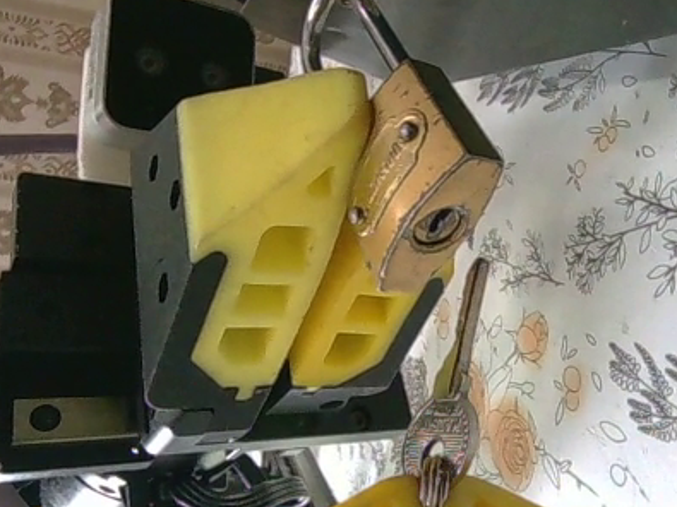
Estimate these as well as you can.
Say the depth of the surface at (628, 410).
Somewhere near 16.9 cm.
What is the distance between the camera and the surface at (134, 160)?
Somewhere near 15.6 cm.
Order the surface at (520, 322) and the surface at (489, 124) by distance to the camera: which is closest?
The surface at (520, 322) is closer.
